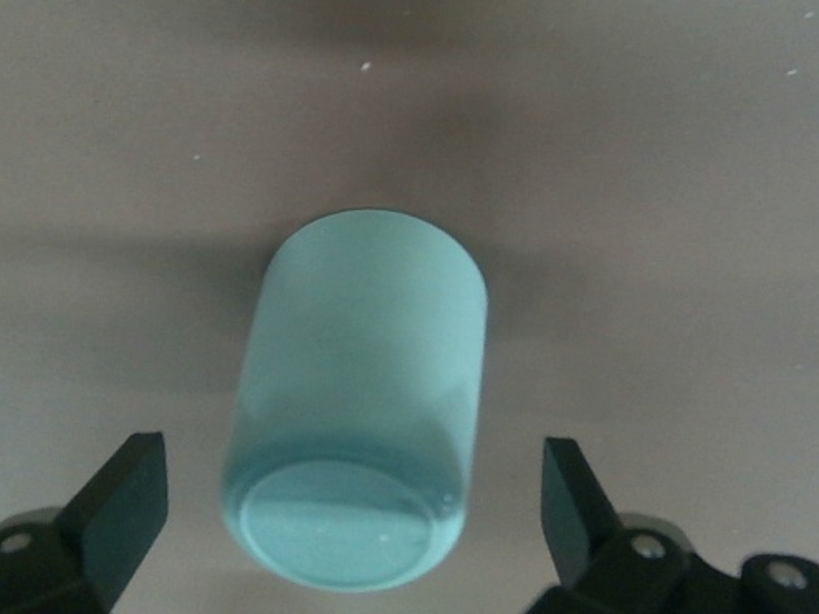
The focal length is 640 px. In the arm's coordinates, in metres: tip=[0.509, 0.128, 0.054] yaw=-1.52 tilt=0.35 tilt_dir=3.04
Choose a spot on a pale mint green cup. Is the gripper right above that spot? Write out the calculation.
Pale mint green cup: at (349, 457)
Where the gripper would land: (360, 452)
Gap right in the picture ≈ 0.001 m
Gap up in the picture ≈ 0.024 m
Picture right, in the arm's axes = (cos(yaw), sin(yaw)) = (cos(-1.52), sin(-1.52)) = (0.051, -0.999)
Picture up, in the arm's axes = (-sin(yaw), cos(yaw)) = (0.999, 0.051)
Move = gap right × picture right + gap up × picture up = 0.001 × (0.051, -0.999) + 0.024 × (0.999, 0.051) = (0.024, 0.000) m
New position = tip + move = (0.509, 0.128) + (0.024, 0.000) = (0.533, 0.128) m
Distance to move = √(0.024² + 0.000²) = 0.024 m
Lined up (within 0.02 m)? 0.024 ≥ 0.02, so no
